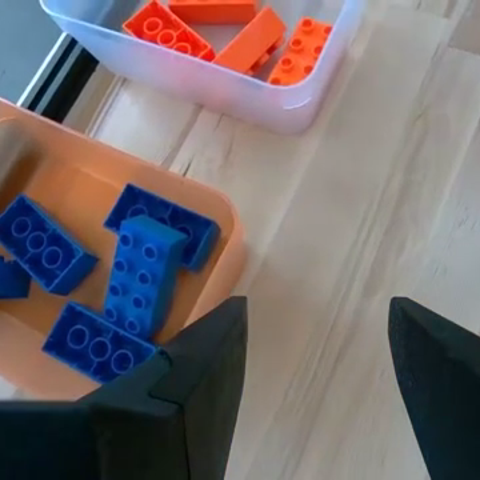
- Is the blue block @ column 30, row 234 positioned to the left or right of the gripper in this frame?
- Left.
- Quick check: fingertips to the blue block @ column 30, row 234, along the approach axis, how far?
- Around 0.161m.
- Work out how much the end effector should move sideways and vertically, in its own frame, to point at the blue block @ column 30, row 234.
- Left by 0.173m, down by 0.032m.
